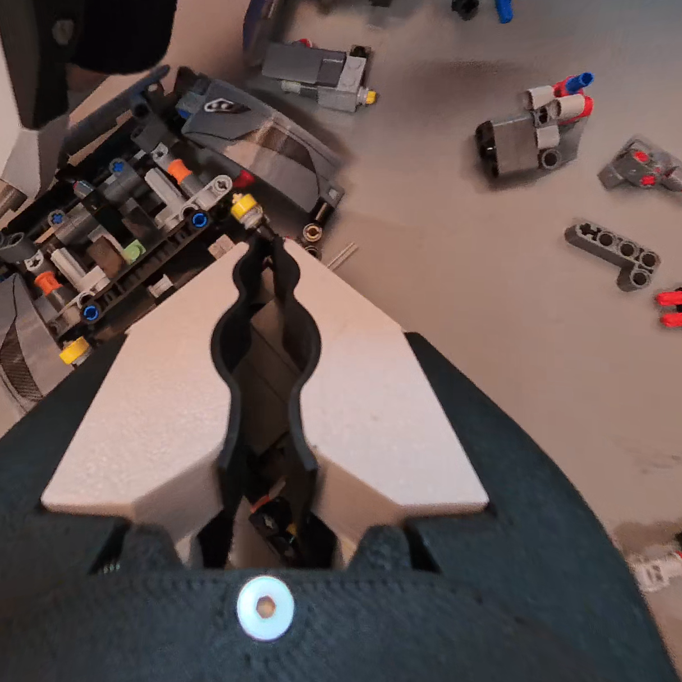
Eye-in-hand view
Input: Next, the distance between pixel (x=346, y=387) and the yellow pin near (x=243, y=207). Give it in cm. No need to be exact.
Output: About 8 centimeters
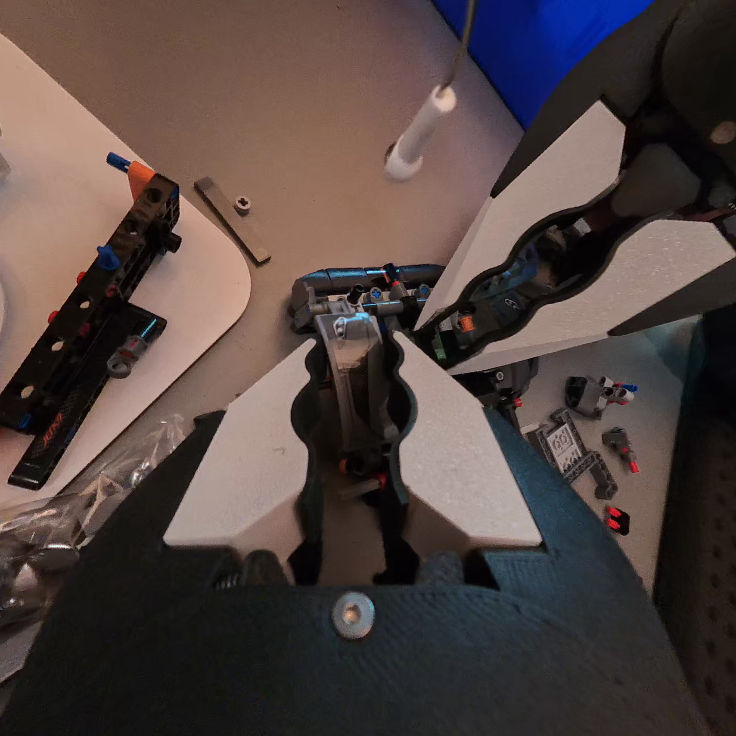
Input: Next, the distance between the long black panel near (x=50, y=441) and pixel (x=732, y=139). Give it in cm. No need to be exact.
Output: About 23 centimeters
